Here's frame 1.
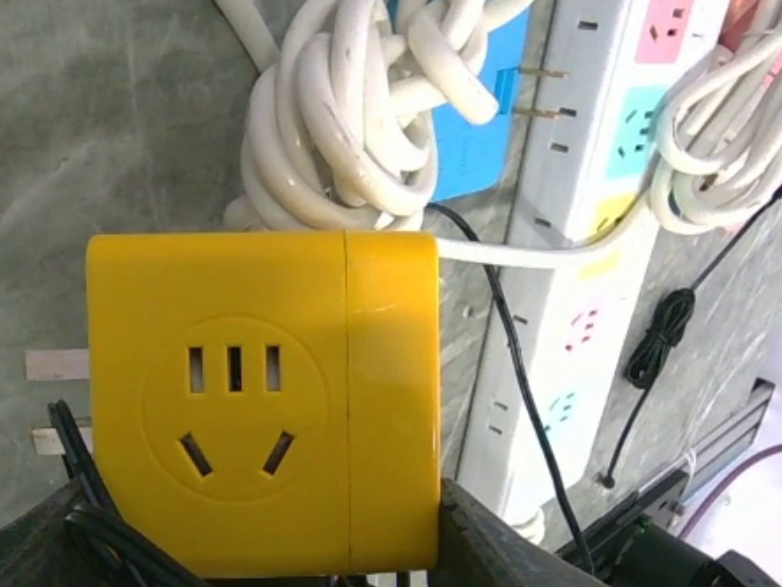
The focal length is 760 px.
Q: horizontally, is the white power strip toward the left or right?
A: Right
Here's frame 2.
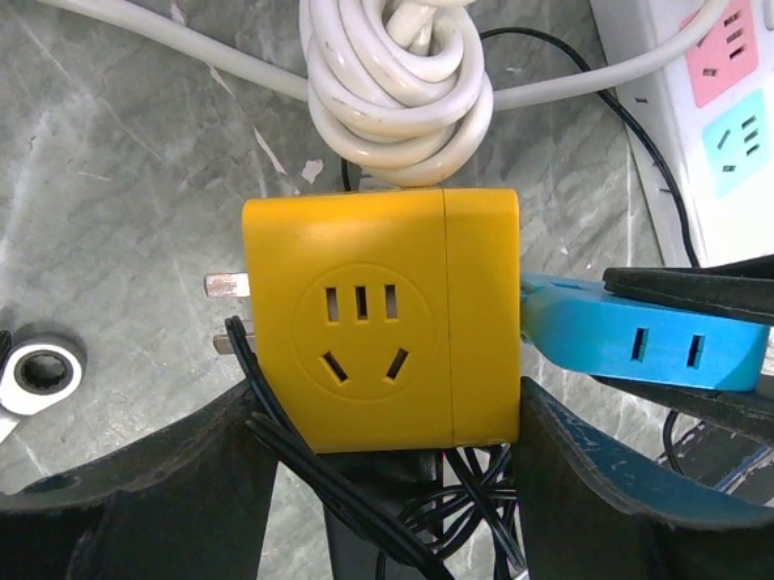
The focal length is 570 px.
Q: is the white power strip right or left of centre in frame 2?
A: Right
